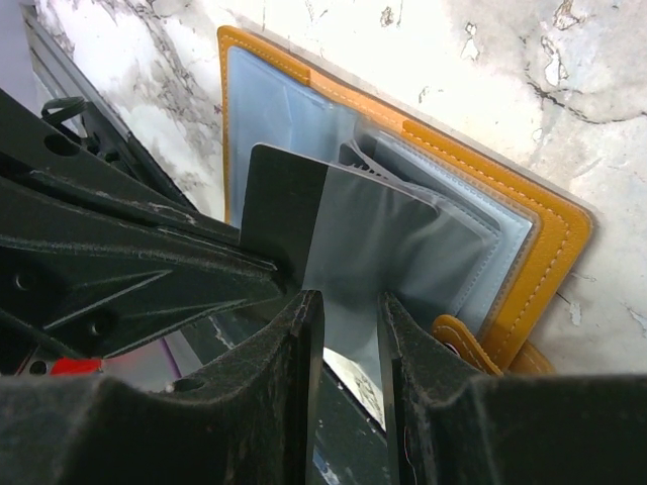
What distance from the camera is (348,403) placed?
20.5 cm

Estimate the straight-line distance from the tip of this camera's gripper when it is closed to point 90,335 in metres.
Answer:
0.10

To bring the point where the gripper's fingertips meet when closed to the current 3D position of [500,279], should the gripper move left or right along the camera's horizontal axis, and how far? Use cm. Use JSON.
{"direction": "right", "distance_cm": 3.8}

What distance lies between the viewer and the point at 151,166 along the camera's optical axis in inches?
12.78

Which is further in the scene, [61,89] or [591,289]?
[61,89]

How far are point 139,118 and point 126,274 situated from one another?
0.669ft

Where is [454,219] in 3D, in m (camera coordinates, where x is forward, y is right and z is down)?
(0.117, 0.036, -0.006)

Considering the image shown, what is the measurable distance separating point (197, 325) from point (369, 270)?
22.0cm

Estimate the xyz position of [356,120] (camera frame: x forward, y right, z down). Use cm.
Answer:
(14.0, 1.1, -3.9)

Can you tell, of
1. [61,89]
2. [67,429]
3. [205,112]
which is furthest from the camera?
[61,89]

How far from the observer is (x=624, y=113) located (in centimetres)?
8.6

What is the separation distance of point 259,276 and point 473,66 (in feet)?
0.29

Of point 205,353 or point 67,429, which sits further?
point 205,353

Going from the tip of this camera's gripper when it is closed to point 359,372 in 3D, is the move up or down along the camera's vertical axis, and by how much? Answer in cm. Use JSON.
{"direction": "down", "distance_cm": 3.6}

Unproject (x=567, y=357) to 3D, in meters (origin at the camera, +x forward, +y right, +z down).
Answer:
(0.110, 0.065, 0.030)

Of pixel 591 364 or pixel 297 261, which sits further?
pixel 297 261

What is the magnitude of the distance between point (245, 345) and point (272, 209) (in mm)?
52

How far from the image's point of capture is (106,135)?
0.36 m

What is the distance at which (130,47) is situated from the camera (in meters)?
0.29

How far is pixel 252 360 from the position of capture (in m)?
0.09

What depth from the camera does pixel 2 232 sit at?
125 millimetres

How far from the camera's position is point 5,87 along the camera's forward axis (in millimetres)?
532

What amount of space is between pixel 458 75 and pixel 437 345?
0.07m

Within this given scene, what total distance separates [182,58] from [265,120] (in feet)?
0.31

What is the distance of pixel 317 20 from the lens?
0.15m

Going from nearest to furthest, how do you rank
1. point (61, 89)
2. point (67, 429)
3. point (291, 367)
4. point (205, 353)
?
1. point (67, 429)
2. point (291, 367)
3. point (205, 353)
4. point (61, 89)

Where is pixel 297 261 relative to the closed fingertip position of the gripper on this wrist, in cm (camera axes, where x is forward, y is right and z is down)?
(0.0, -1.8, -1.3)
